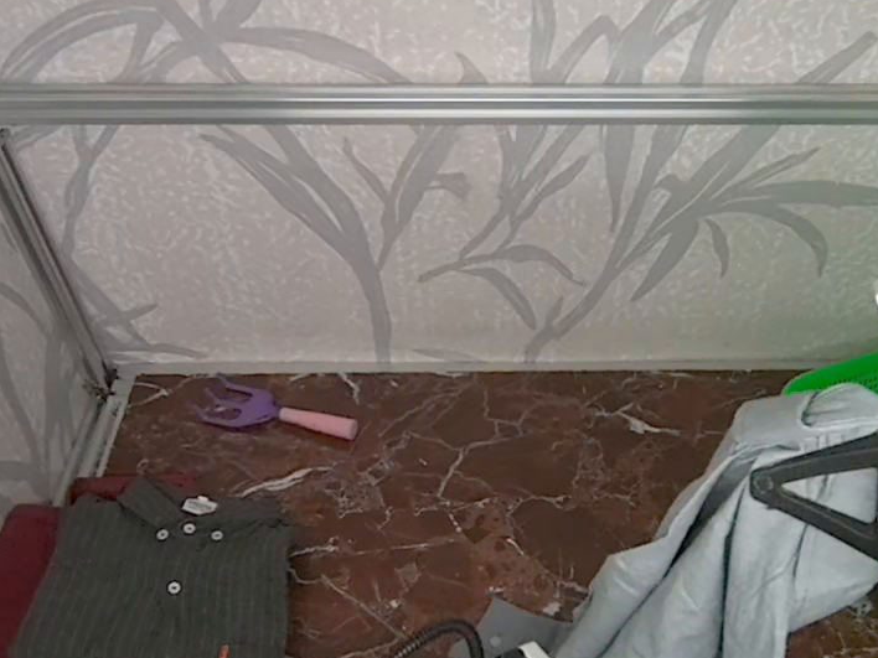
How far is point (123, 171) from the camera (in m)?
1.05
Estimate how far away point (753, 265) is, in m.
1.17
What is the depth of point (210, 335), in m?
1.26
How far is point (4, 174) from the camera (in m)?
1.01
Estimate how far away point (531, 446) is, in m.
1.17
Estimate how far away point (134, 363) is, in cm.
129.5
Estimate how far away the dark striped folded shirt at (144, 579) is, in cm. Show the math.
Opposite edges: (30, 565), (259, 593)
True span ≈ 23.6 cm
Apparent span = √((259 - 30)² + (593 - 565)²) = 231 px
Focal length ≈ 910 px
Depth = focal length × true span / apparent span = 910 × 23.6 / 231 = 93.0 cm
